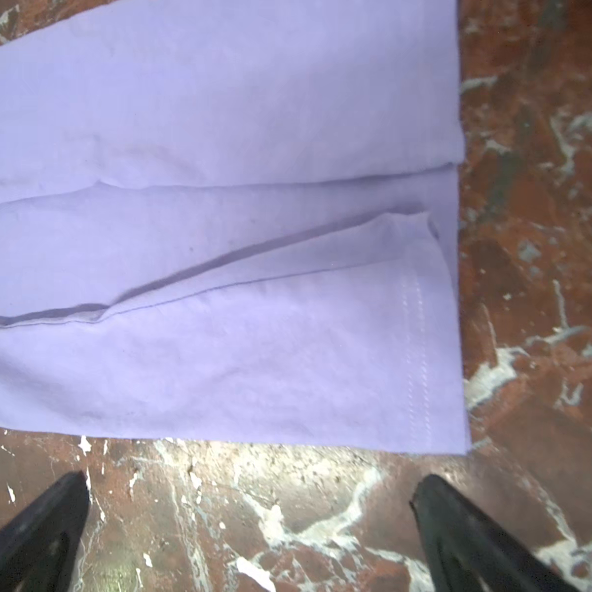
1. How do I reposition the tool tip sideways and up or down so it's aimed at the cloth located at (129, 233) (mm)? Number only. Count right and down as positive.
-68, -30
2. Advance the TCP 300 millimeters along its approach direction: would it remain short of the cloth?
No
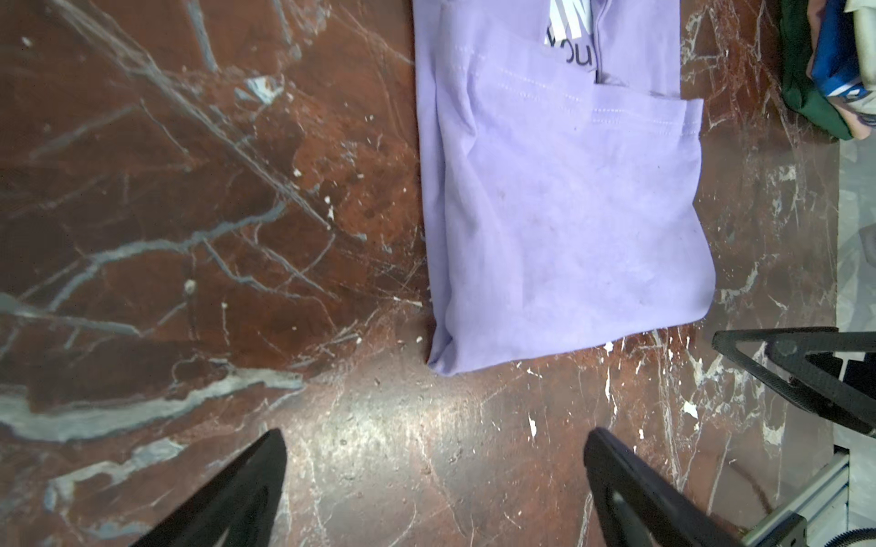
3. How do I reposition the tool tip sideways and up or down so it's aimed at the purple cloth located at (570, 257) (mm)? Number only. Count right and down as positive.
+84, -12
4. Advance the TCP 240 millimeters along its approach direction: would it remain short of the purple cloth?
No
